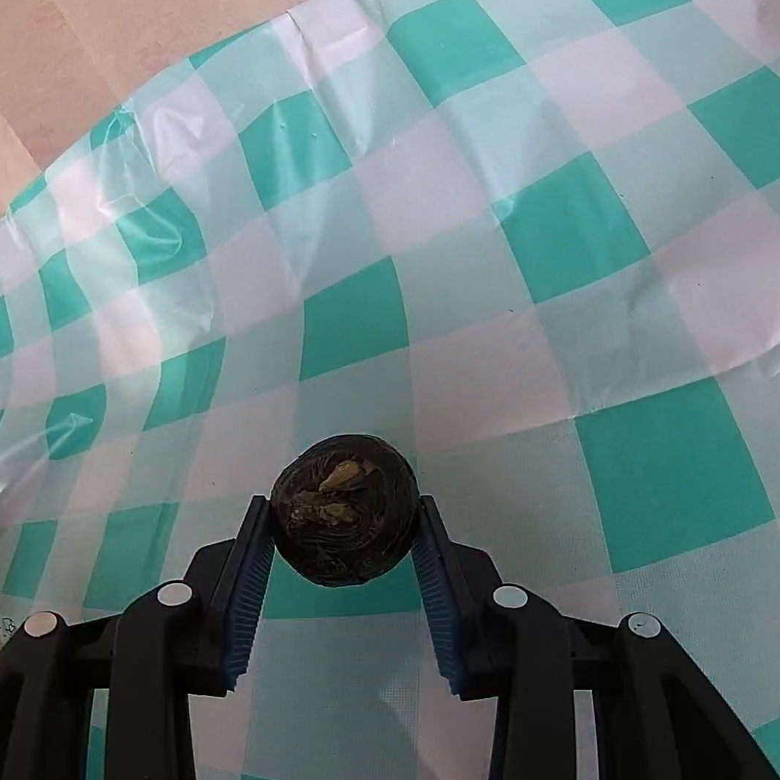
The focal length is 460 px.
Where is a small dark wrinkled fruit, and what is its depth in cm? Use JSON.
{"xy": [345, 500], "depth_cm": 10.5}
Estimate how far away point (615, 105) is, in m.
0.145
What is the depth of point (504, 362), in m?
0.166
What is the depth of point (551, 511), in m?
0.124
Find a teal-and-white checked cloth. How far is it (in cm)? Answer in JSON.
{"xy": [579, 217], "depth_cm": 16.3}
